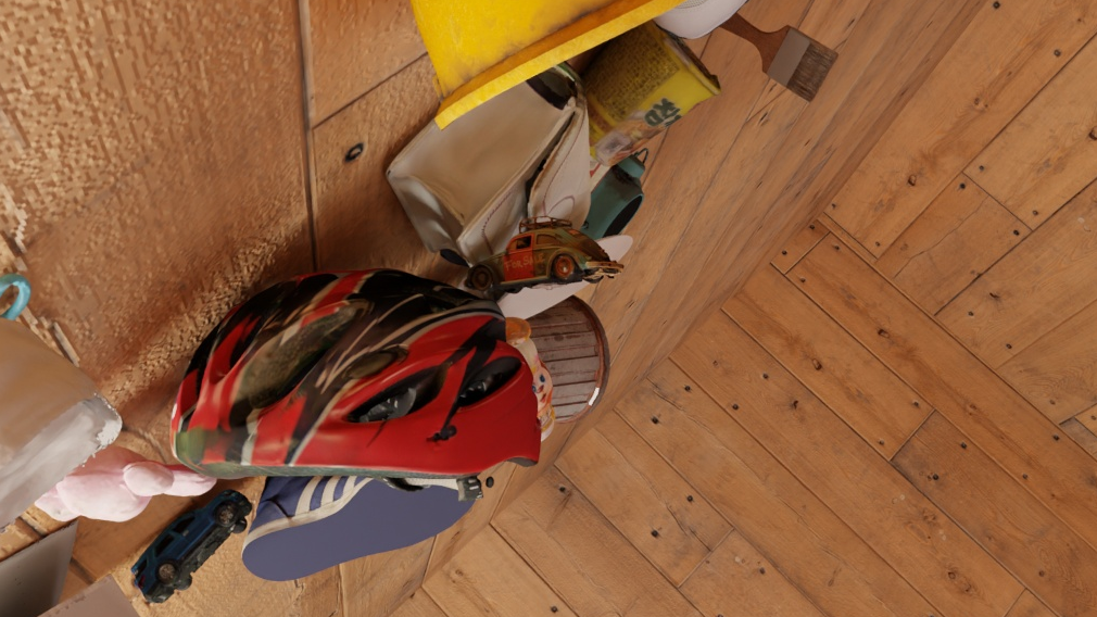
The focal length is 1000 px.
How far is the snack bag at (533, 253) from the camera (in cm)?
94.9
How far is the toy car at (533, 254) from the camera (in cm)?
66.9
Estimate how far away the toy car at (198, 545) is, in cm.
87.8
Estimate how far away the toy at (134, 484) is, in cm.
64.2
